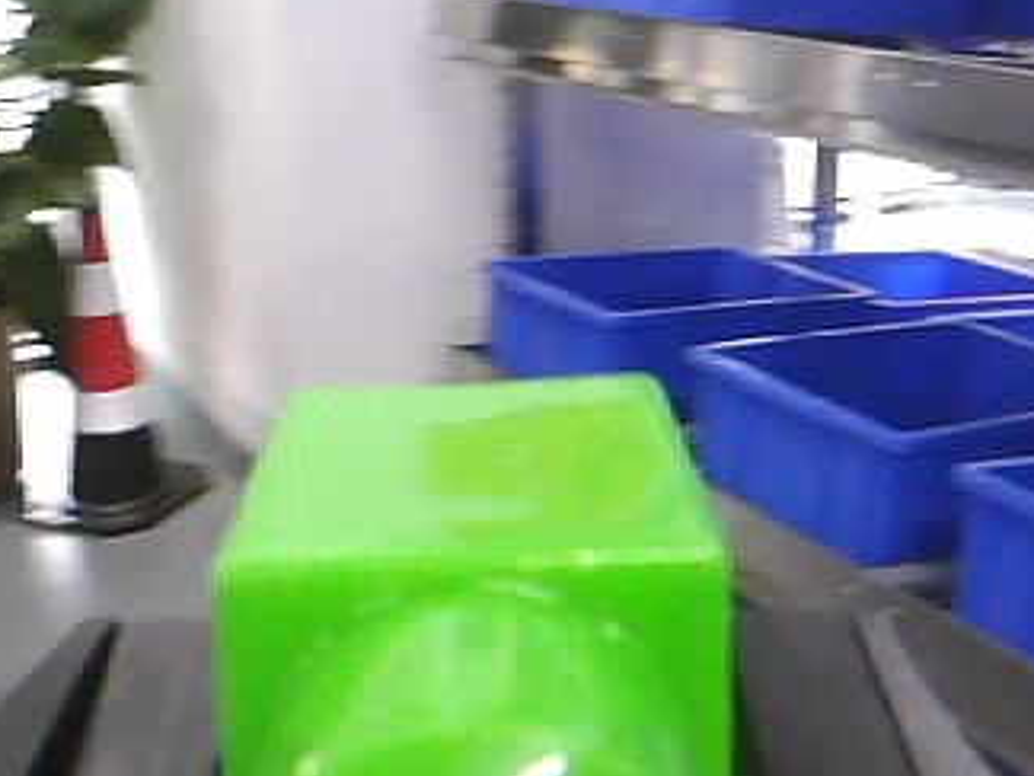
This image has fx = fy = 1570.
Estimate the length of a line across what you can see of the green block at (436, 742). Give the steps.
Actual size: about 2.9 cm
Edges: (221, 742), (735, 742)
Apparent size = 735 - 221 = 514 px
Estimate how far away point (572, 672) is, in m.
0.082
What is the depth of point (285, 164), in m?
2.525
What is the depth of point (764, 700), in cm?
9.3
